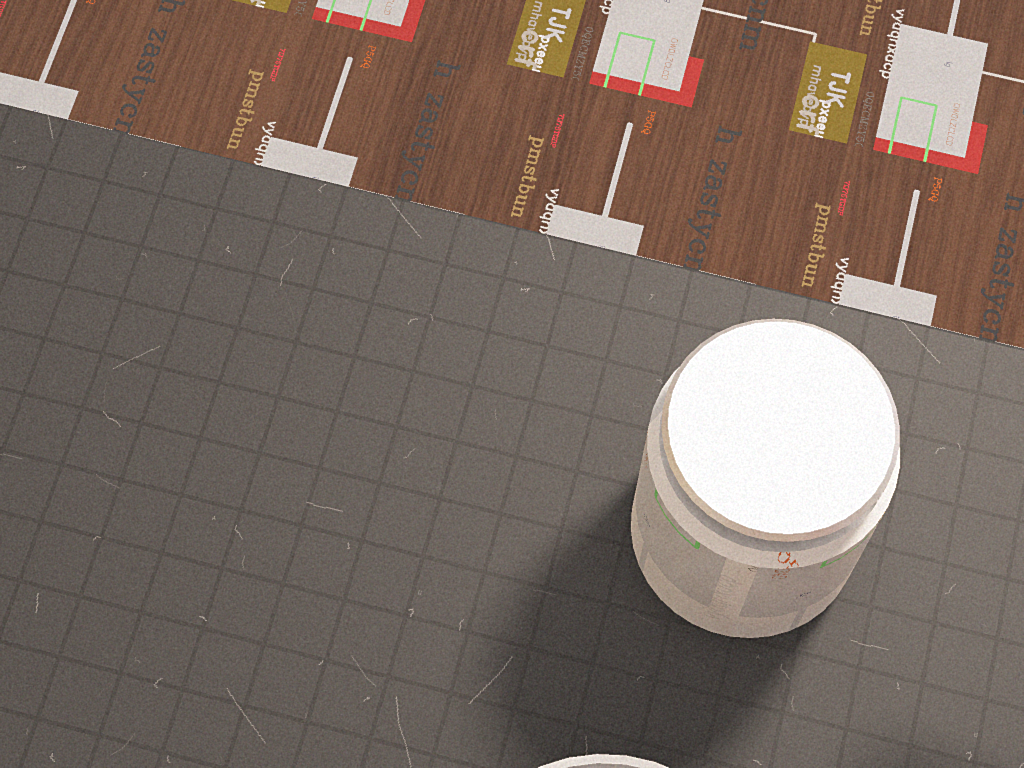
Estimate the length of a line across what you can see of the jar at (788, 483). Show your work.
True size ≈ 8.0 cm
Edges: (643, 454), (888, 503)
Size in pixels = √((888 - 643)² + (503 - 454)²) = 250 px
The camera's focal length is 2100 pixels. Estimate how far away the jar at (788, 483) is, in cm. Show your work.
Distance from the camera = focal length × true size / size in pixels = 2100 × 8.0 / 250 = 67.2 cm
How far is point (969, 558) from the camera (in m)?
0.764
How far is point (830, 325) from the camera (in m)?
0.799
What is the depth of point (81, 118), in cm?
171.9
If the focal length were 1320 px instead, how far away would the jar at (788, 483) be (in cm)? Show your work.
Distance from the camera = focal length × true size / size in pixels = 1320 × 8.0 / 250 = 42.2 cm
